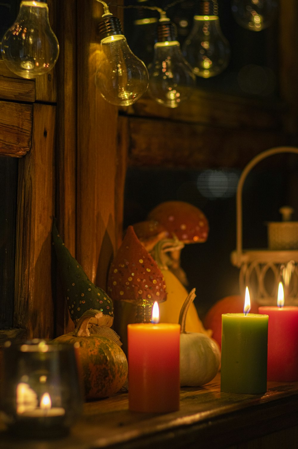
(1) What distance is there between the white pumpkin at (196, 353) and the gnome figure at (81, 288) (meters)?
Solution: 0.177
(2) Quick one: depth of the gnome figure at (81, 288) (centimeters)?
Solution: 114.0
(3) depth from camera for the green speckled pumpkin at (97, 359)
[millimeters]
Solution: 1065
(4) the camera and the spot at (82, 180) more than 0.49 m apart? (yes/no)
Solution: yes
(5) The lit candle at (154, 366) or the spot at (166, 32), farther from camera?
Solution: spot at (166, 32)
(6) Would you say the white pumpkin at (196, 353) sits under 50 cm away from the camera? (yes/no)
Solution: no
